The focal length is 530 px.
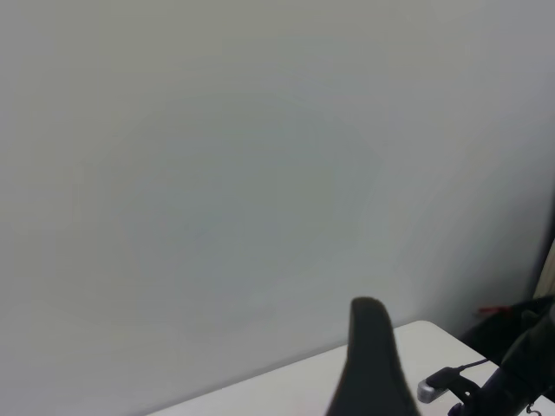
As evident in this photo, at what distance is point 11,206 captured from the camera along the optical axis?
65.4 cm

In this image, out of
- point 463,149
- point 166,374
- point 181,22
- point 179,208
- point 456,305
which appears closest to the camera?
point 181,22

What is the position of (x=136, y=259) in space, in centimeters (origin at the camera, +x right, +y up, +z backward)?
(-21.3, -6.6, -77.2)

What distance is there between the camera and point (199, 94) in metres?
0.715

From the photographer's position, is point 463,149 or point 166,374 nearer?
point 166,374

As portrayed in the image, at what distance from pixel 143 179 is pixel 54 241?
139mm

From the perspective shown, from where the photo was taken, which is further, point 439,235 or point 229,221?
point 439,235

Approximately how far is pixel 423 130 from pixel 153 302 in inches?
22.11

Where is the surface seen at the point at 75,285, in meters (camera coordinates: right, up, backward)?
(-0.288, -0.099, -0.741)

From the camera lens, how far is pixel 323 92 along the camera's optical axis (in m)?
0.821

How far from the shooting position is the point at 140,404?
896mm

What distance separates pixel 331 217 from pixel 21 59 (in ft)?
1.783

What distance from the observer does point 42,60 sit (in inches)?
23.80

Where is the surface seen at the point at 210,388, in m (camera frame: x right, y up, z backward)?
(-0.132, -0.316, -0.966)

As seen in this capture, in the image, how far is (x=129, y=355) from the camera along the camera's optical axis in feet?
2.760

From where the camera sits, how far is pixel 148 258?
0.782 metres

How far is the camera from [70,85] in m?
0.630

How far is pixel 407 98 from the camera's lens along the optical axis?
0.919 m

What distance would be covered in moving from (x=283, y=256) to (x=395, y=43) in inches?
15.66

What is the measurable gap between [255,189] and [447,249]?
1.761 feet

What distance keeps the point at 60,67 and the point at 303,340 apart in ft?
2.189

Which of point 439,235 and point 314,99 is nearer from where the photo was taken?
point 314,99

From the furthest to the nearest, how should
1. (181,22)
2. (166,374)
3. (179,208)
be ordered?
(166,374), (179,208), (181,22)
